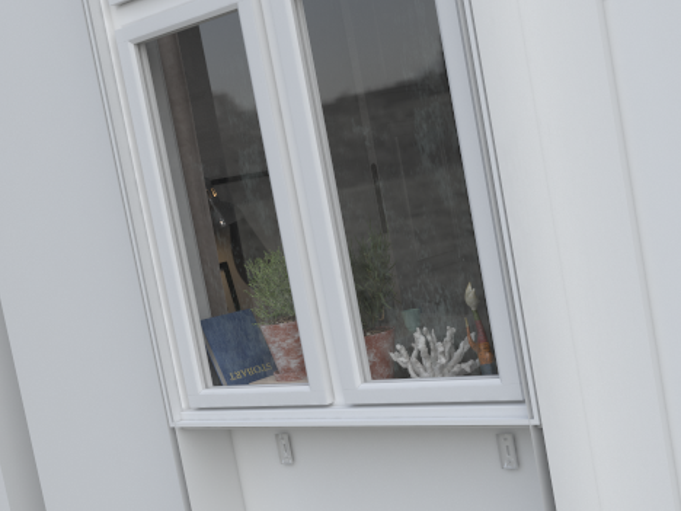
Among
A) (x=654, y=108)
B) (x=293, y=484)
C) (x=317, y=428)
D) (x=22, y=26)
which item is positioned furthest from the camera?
(x=22, y=26)

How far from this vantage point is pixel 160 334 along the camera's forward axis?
313 centimetres

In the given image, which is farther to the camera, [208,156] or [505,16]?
[208,156]

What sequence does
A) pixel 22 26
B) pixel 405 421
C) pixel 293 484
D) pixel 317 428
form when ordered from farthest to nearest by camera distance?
1. pixel 22 26
2. pixel 293 484
3. pixel 317 428
4. pixel 405 421

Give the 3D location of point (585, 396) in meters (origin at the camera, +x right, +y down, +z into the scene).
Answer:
(0.48, 0.27, 2.51)

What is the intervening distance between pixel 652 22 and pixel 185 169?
3.86 ft

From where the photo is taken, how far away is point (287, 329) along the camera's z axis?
2.90m

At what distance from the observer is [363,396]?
2.75 m

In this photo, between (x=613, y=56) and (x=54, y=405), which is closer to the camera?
(x=613, y=56)

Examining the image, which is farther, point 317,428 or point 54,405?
point 54,405

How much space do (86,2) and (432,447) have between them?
4.35ft

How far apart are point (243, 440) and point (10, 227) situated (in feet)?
3.43

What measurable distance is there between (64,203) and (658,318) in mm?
1799

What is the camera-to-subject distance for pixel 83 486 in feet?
12.3

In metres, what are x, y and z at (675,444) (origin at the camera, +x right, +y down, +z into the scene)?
(0.63, 0.36, 2.42)

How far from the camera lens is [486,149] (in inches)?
94.7

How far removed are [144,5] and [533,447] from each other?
135cm

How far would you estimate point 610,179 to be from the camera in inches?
94.4

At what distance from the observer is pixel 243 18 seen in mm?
2799

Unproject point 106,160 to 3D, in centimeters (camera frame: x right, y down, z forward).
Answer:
(-62, -25, 341)

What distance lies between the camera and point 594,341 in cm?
247

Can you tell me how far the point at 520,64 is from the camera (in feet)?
8.06

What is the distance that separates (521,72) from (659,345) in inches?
22.5
